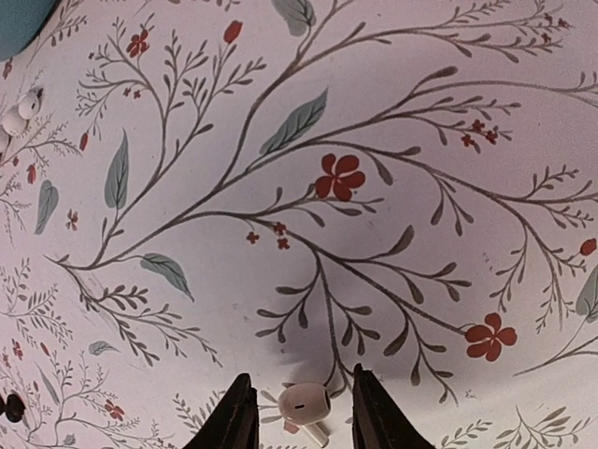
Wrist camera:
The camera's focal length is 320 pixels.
Does the cream-white earbud seen at column 304, row 404 need to move down or up in the image so that it reaches the white earbud seen at column 32, row 103?
1) up
2) down
Answer:
1)
Left or right: which way does the cream-white earbud seen at column 304, row 404 travel to reach the white earbud seen at column 32, row 103 in this shot?
1) left
2) right
Answer:
1)
Would a 100 millimeters forward shift leave the gripper's fingertips beyond the white earbud seen at column 32, row 103?
1) Yes
2) No
Answer:
1)
